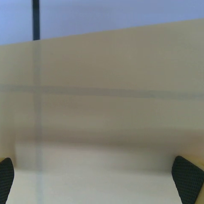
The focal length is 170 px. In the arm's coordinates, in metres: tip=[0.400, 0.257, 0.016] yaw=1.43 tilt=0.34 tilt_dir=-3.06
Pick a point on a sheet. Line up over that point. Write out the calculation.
Sheet: at (115, 106)
Spot straight below the gripper: (93, 162)
Error right in the image ~ 0.012 m
Error up in the image ~ 0.033 m
Image right, in the arm's axes = (cos(yaw), sin(yaw)) = (cos(1.43), sin(1.43)) = (0.140, 0.990)
Image up, in the arm's axes = (-sin(yaw), cos(yaw)) = (-0.990, 0.140)
Move = error right * image right + error up * image up = 0.012 * (0.140, 0.990) + 0.033 * (-0.990, 0.140) = (-0.031, 0.017) m
Target = tip + move = (0.400, 0.257) + (-0.031, 0.017) = (0.369, 0.274) m
Length of the move = sqrt((-0.031)**2 + 0.017**2) = 0.035 m
Lined up already (within 0.02 m)? 0.035 >= 0.02, so no
